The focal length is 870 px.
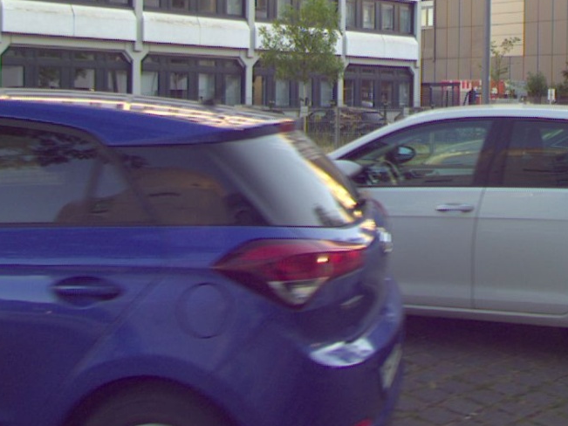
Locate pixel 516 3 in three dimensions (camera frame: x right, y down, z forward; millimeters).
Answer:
(16838, -14508, 60595)

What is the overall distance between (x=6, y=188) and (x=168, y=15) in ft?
114

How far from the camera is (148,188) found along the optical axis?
2.88 m

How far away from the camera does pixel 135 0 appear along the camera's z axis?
116ft

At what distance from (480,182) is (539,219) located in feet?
1.31

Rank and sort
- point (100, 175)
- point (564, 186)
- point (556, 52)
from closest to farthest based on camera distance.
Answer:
point (100, 175)
point (564, 186)
point (556, 52)

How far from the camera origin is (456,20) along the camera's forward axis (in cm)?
6483

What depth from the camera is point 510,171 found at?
16.9ft

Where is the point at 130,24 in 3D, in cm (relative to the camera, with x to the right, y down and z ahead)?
(-625, -738, 3513)

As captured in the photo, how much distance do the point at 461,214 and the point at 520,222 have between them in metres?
0.34

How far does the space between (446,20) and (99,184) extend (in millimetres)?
65661

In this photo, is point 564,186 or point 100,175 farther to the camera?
point 564,186

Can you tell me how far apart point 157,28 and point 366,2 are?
13506 millimetres

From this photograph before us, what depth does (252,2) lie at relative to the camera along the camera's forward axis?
39.3 metres

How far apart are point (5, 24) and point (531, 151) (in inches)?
1175

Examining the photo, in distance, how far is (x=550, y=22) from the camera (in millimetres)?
58668

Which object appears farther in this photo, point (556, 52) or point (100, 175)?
point (556, 52)

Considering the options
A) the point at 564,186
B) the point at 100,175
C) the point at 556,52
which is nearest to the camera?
the point at 100,175

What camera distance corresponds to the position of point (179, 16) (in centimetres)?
3679

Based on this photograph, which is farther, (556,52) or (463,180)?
(556,52)

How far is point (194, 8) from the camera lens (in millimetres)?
37593

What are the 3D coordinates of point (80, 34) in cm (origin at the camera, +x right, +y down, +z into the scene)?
(-800, -677, 3404)

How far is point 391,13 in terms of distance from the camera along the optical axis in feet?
152
